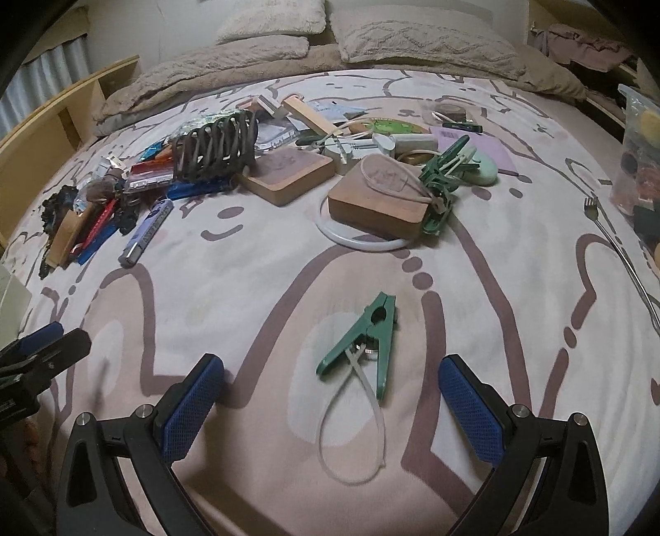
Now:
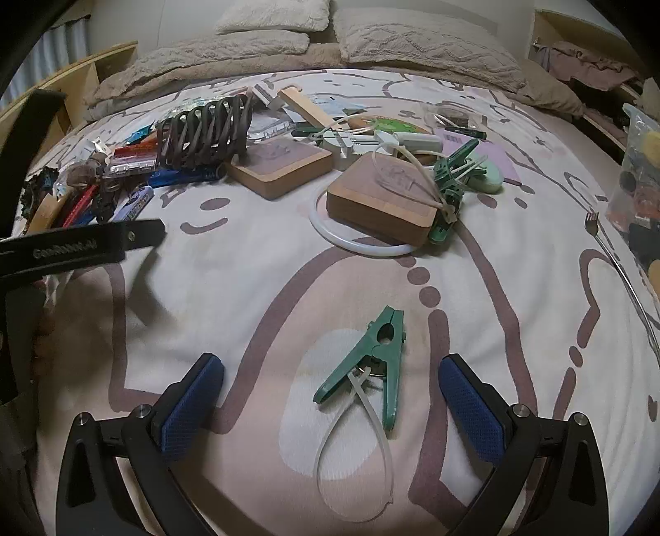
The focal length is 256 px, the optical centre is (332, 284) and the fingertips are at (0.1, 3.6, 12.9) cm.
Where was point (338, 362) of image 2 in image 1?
[337, 340]
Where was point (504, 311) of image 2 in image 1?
[494, 291]
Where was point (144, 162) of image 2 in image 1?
[161, 177]
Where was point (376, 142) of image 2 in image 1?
[374, 145]
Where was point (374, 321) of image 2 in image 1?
[369, 305]
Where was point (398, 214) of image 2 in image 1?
[390, 212]
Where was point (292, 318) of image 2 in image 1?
[300, 306]
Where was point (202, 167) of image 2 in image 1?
[217, 179]
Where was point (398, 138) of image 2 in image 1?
[394, 140]
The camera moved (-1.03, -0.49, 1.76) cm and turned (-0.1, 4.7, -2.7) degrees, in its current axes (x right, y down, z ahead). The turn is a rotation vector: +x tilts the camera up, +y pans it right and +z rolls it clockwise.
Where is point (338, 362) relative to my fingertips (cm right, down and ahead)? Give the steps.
Match in image 1: (337, 340)
Lens distortion: small
With the camera's turn undone = (337, 340) rotated by (0.1, -4.7, 2.7) degrees = (313, 339)
Disparity in x = 313 - 338 = -25 px
Pixels from centre = 313 - 332 = -19 px
Depth = (focal length * move right - pixels from centre * move ahead) / disparity = (256 * (-1.03) - (-19) * 1.76) / (-25) = (-263.68 - (-33.44)) / (-25) = -230.24 / (-25) = 9.2 cm
Right of the camera = (x - centre x) * depth / focal length = (338 - 332) * 9.2 / 256 = 0.2 cm
Down from the camera = (y - centre y) * depth / focal length = (362 - 284) * 9.2 / 256 = 2.8 cm
From the fingertips = (right, down, depth) - fingertips = (0.2, 2.8, 9.2) - (0.1, 3.6, 12.9) = (0.1, -0.8, -3.7) cm
Would the fingertips close on that exact spot? maybe
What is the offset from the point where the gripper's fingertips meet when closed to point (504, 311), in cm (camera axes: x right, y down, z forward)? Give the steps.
Match in image 1: (494, 291)
Lens distortion: too large to triangulate
Depth by eye ≈ 11.2 cm
Right of the camera ≈ 9.1 cm
Down from the camera ≈ 1.4 cm
From the fingertips = (right, down, depth) - fingertips = (9.1, 1.4, 11.2) - (0.1, 3.6, 12.9) = (9.0, -2.2, -1.7) cm
Would the fingertips close on that exact spot? no
